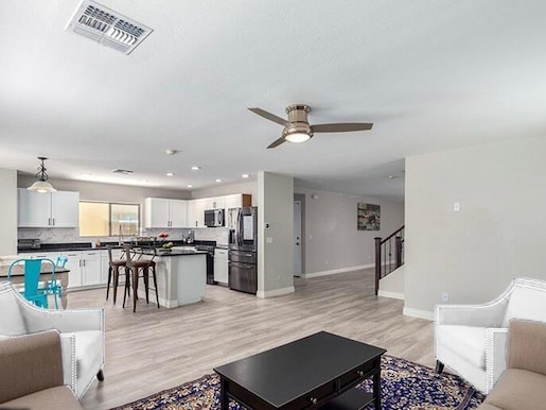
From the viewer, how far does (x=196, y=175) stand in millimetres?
6888

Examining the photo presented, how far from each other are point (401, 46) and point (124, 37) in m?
1.68

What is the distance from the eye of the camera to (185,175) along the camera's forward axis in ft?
22.6

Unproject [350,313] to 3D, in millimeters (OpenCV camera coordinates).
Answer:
(1217, 1734, 5238)

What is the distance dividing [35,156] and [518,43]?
233 inches

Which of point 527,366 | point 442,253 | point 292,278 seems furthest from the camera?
point 292,278

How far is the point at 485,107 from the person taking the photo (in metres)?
3.17

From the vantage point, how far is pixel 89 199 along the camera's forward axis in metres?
7.60

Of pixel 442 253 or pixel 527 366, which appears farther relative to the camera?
pixel 442 253

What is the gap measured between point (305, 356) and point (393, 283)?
191 inches

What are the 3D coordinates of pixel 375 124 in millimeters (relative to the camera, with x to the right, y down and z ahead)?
(1102, -867, 3578)

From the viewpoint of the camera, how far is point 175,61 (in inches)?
84.5

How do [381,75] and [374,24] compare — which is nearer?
[374,24]

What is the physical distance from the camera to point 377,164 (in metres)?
5.70

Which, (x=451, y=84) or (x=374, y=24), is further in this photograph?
(x=451, y=84)

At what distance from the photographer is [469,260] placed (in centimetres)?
473

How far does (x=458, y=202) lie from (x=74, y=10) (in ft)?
16.4

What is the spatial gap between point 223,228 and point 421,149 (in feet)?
17.3

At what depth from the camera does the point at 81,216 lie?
7530 millimetres

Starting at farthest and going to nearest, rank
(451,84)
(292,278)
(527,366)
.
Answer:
(292,278) → (451,84) → (527,366)

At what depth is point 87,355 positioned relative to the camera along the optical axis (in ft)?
7.22

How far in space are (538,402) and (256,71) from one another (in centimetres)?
254

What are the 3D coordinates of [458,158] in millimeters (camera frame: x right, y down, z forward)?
(2650, -663, 4834)
